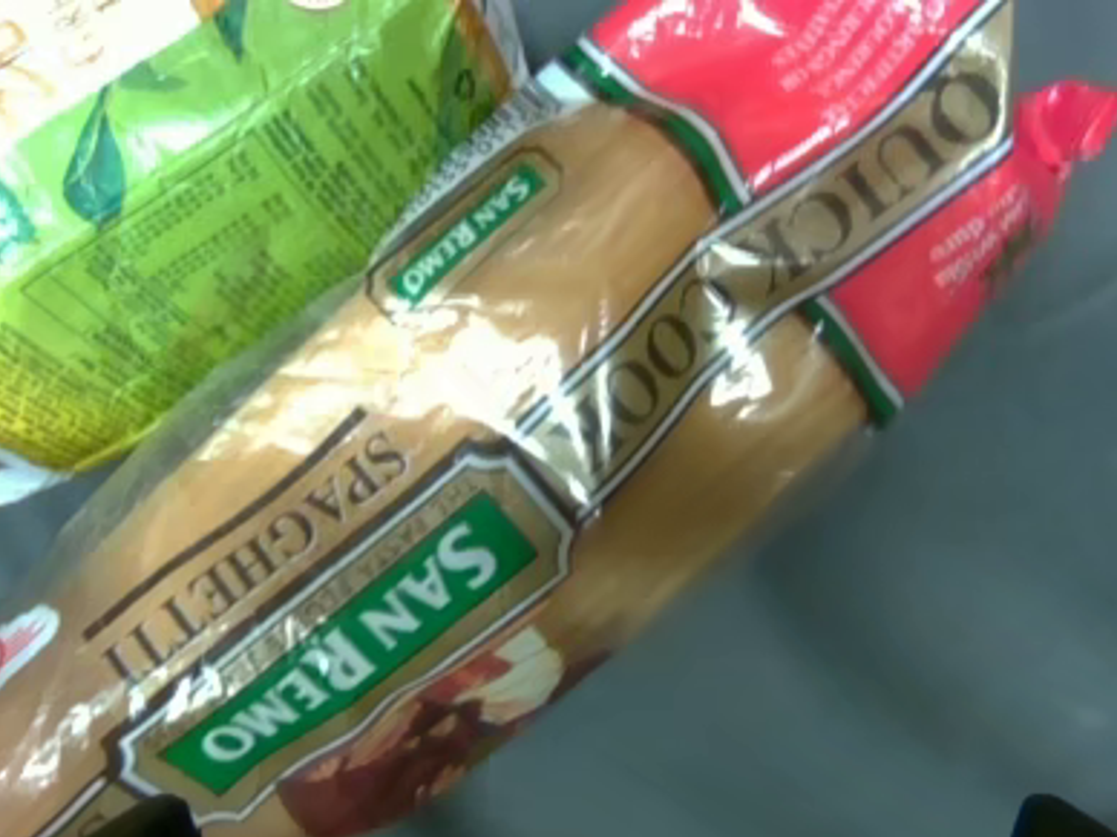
Operator: If the green printed package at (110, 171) were pushed sideways until it fit snugly against the packet at (701, 257), which way would it travel in the photo, left or right?
Robot: Right.
Operator: If the photo were rotated 90 degrees counterclockwise, would the packet at (701, 257) appear above or below the green printed package?
Robot: Above.
